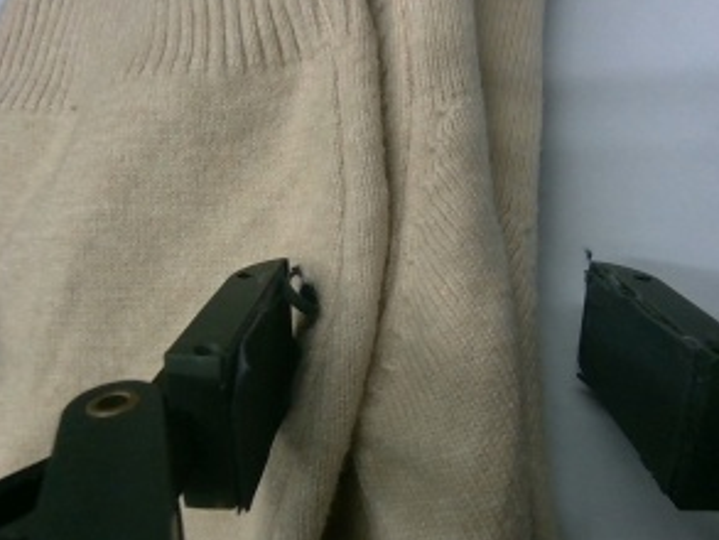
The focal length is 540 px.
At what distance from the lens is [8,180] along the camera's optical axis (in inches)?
5.85

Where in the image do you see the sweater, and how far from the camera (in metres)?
(180,158), 0.119 metres

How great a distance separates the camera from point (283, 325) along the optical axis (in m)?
0.082

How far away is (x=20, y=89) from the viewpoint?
15.4 cm

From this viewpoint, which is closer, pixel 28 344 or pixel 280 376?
pixel 280 376

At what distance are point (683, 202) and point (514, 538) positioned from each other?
76 millimetres

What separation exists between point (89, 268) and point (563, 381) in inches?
4.23

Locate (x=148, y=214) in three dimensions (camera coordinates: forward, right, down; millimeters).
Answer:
(121, -47, -12)

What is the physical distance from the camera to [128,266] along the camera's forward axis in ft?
0.405

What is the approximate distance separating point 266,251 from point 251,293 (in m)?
0.037

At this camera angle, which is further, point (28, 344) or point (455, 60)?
point (28, 344)

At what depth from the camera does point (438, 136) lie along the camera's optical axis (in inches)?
3.75

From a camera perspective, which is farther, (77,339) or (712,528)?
(77,339)

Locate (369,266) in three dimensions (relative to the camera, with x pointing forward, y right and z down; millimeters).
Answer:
(95, 2, -1)

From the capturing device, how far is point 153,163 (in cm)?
12.0

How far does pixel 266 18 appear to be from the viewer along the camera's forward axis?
0.113 m

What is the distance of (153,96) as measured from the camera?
12.2 centimetres

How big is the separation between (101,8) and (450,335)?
130 millimetres
